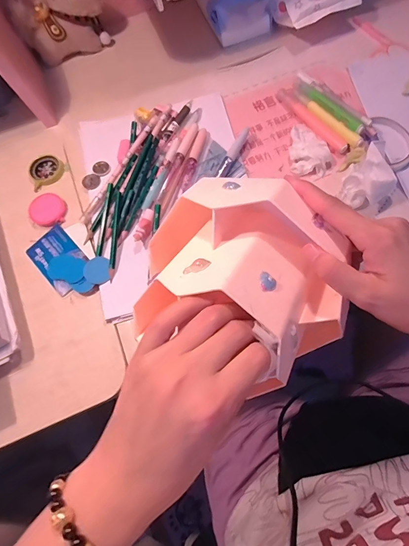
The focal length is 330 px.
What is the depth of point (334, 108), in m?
0.457
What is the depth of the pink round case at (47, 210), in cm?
44.0
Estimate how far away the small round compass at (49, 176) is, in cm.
46.5
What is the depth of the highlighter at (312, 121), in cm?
46.1
